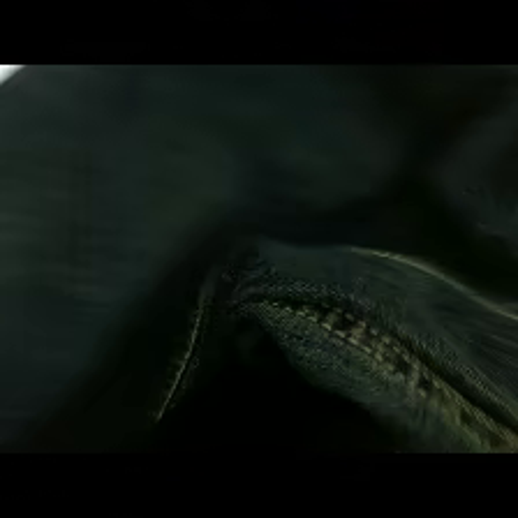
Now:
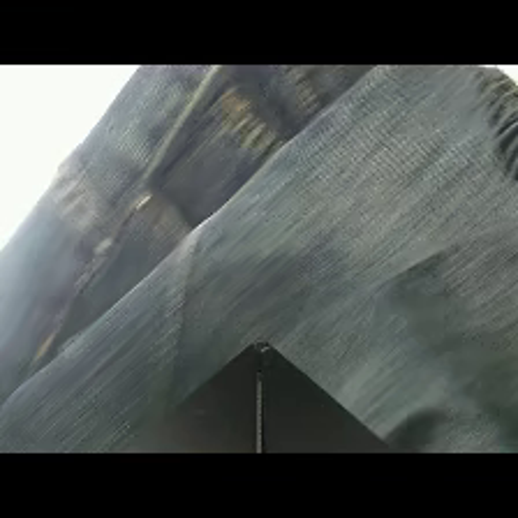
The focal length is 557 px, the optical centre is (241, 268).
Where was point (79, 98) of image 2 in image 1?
out of view
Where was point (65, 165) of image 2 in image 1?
out of view
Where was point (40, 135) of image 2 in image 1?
out of view
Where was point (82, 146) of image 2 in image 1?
out of view
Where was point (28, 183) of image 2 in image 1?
out of view
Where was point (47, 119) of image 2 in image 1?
out of view
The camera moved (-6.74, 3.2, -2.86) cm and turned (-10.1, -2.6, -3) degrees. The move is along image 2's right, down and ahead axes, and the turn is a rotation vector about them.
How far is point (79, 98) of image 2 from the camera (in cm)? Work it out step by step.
In image 1: out of view, so can't triangulate
Depth ~ 24.2 cm
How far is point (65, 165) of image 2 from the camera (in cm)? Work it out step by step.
In image 1: out of view, so can't triangulate
Depth ~ 23.9 cm
